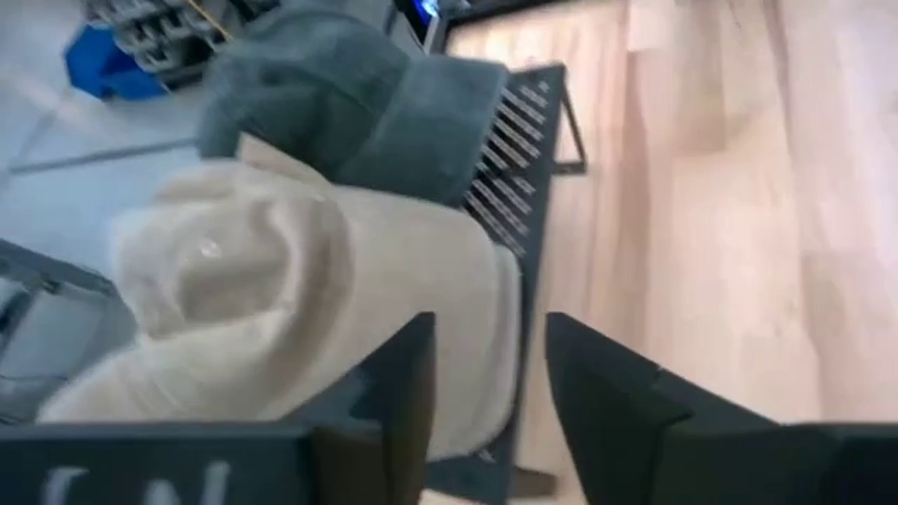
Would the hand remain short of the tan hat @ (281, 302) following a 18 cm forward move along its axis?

no

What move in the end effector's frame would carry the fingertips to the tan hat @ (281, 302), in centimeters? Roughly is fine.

Shift 9 cm to the left, 4 cm down and 9 cm forward.

